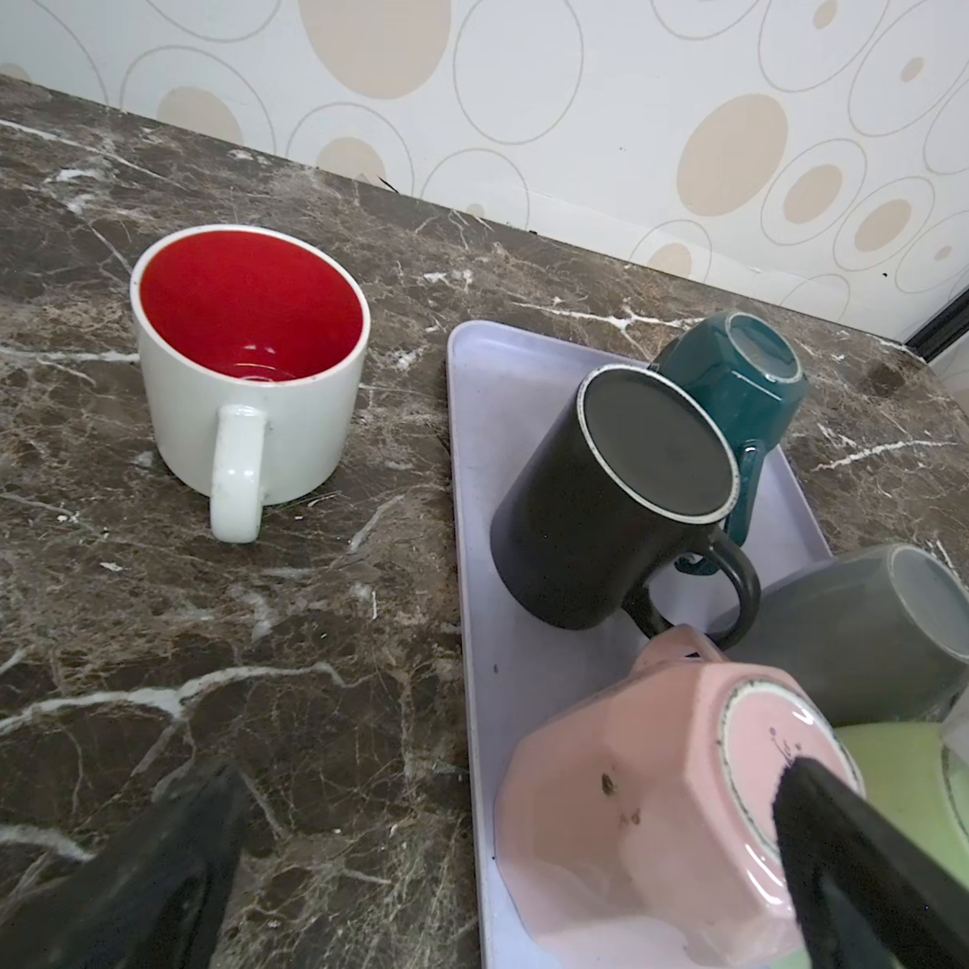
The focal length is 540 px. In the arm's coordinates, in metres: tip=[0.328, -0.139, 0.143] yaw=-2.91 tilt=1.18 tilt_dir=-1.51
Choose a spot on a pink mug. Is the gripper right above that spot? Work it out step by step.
Pink mug: at (639, 862)
Where the gripper would land: (356, 880)
Error right in the picture ≈ 0.057 m
Error up in the picture ≈ -0.002 m
Picture right, in the arm's axes = (cos(yaw), sin(yaw)) = (cos(-2.91), sin(-2.91)) = (-0.973, -0.230)
Picture up, in the arm's axes = (-sin(yaw), cos(yaw)) = (0.230, -0.973)
Move = error right · picture right + error up · picture up = 0.057 · (-0.973, -0.230) + (-0.002) · (0.230, -0.973) = (-0.056, -0.011) m
Goal = tip + move = (0.328, -0.139) + (-0.056, -0.011) = (0.272, -0.150) m
Distance to move = √((-0.056)² + (-0.011)²) = 0.057 m
Lined up (within 0.02 m)? 0.057 ≥ 0.02, so no
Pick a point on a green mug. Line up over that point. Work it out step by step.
Green mug: at (726, 361)
Where the gripper would land: (356, 880)
Error right in the picture ≈ 0.123 m
Error up in the picture ≈ 0.188 m
Picture right, in the arm's axes = (cos(yaw), sin(yaw)) = (cos(-2.91), sin(-2.91)) = (-0.973, -0.230)
Picture up, in the arm's axes = (-sin(yaw), cos(yaw)) = (0.230, -0.973)
Move = error right · picture right + error up · picture up = 0.123 · (-0.973, -0.230) + 0.188 · (0.230, -0.973) = (-0.076, -0.211) m
Goal = tip + move = (0.328, -0.139) + (-0.076, -0.211) = (0.252, -0.350) m
Distance to move = √((-0.076)² + (-0.211)²) = 0.224 m
Lined up already (within 0.02 m)? 0.224 ≥ 0.02, so no
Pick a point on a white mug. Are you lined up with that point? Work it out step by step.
White mug: at (247, 304)
Where the gripper would land: (356, 880)
Error right in the picture ≈ -0.092 m
Error up in the picture ≈ 0.198 m
Picture right, in the arm's axes = (cos(yaw), sin(yaw)) = (cos(-2.91), sin(-2.91)) = (-0.973, -0.230)
Picture up, in the arm's axes = (-sin(yaw), cos(yaw)) = (0.230, -0.973)
Move = error right · picture right + error up · picture up = -0.092 · (-0.973, -0.230) + 0.198 · (0.230, -0.973) = (0.135, -0.171) m
Goal = tip + move = (0.328, -0.139) + (0.135, -0.171) = (0.463, -0.310) m
Distance to move = √(0.135² + (-0.171)²) = 0.218 m
Lined up (within 0.02 m)? 0.218 ≥ 0.02, so no
